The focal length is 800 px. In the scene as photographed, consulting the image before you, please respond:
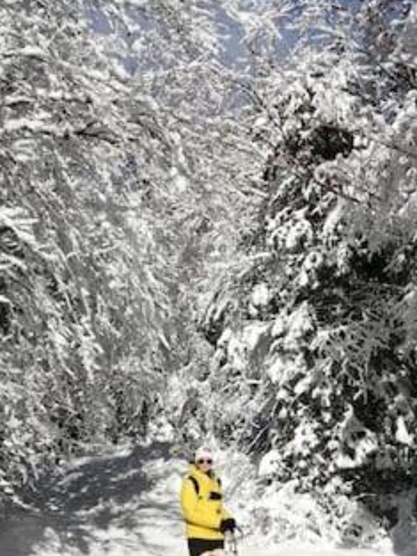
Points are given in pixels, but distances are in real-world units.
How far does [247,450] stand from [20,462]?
4476mm

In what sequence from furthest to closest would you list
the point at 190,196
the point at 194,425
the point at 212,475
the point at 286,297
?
the point at 194,425, the point at 286,297, the point at 190,196, the point at 212,475

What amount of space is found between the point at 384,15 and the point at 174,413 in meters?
10.7

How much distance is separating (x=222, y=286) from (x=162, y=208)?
3246mm

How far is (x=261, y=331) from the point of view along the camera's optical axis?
12.8 metres

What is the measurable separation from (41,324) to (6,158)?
73.2 inches

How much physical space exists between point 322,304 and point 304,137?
2.62 meters

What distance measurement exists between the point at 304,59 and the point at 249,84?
3.98ft

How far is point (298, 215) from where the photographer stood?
12.5m

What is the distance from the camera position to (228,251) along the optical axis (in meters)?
14.8

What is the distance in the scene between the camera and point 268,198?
1311 cm

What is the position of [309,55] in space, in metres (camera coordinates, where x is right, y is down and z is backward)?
(1.79, -3.87, -14.39)

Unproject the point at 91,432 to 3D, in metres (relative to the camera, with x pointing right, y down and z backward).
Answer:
(-1.98, 2.63, -13.57)

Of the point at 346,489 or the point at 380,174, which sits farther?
the point at 346,489

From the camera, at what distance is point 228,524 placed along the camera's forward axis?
25.6ft

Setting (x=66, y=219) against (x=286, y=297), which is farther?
(x=286, y=297)

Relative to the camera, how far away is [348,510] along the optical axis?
11.5 meters

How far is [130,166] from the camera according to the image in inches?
420

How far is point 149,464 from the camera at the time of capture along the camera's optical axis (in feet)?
60.8

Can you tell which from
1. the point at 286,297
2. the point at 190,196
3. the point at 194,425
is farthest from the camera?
the point at 194,425

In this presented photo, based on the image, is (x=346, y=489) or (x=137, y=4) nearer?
(x=137, y=4)

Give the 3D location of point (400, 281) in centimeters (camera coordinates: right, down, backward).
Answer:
(303, 6, -1255)

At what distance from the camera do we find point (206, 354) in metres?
17.5
